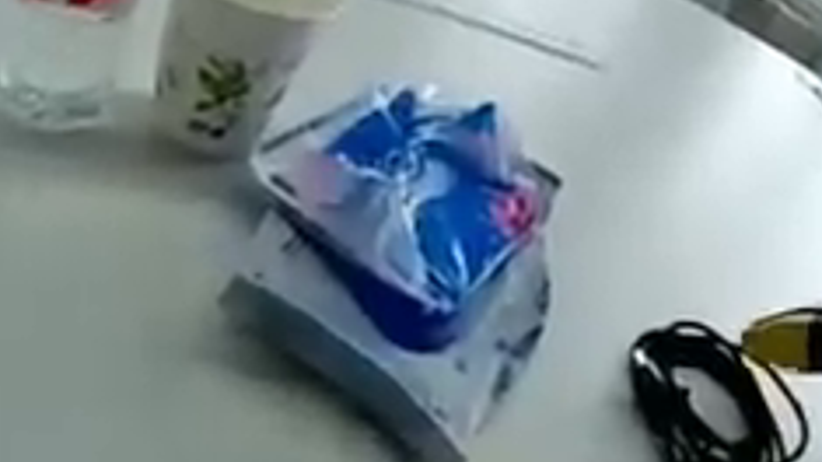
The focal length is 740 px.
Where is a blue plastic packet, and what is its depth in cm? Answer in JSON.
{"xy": [438, 201], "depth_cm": 34.5}
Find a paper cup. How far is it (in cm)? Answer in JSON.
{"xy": [243, 26], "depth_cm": 28.2}
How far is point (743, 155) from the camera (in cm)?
68.0
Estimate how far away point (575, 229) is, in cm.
41.4
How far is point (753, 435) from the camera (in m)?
0.328
